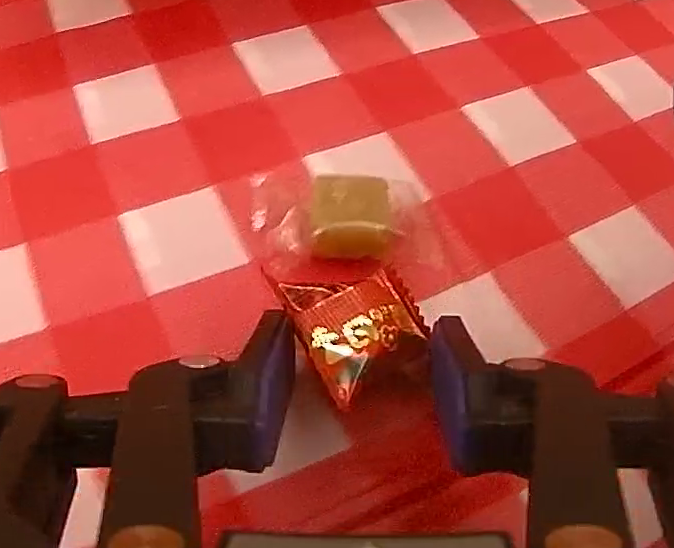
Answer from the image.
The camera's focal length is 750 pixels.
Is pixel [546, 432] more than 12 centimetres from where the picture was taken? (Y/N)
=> N
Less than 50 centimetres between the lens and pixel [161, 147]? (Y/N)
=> Y
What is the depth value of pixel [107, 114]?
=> I'd say 22 centimetres.
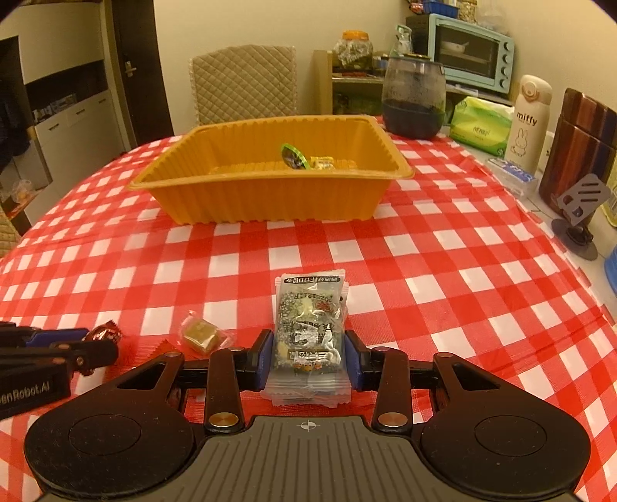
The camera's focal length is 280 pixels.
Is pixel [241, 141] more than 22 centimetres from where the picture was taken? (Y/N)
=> Y
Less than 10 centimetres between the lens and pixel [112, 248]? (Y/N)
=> N
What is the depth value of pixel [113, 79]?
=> I'd say 197 centimetres.
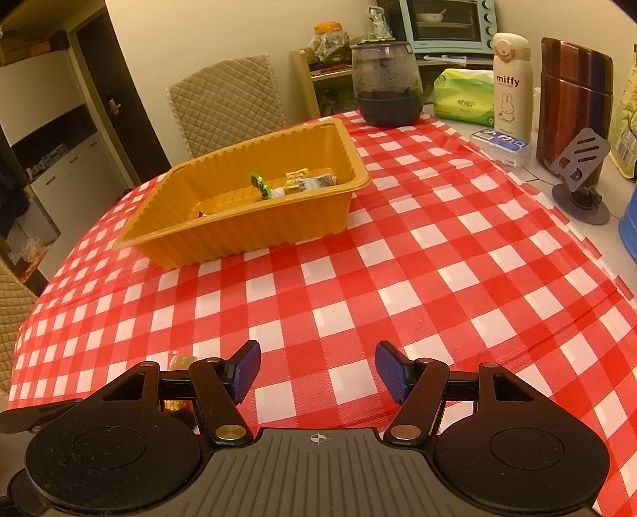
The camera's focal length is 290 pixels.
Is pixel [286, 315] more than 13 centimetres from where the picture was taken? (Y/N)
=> Y
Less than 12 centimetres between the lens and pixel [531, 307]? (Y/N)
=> N
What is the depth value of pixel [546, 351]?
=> I'd say 16 centimetres.
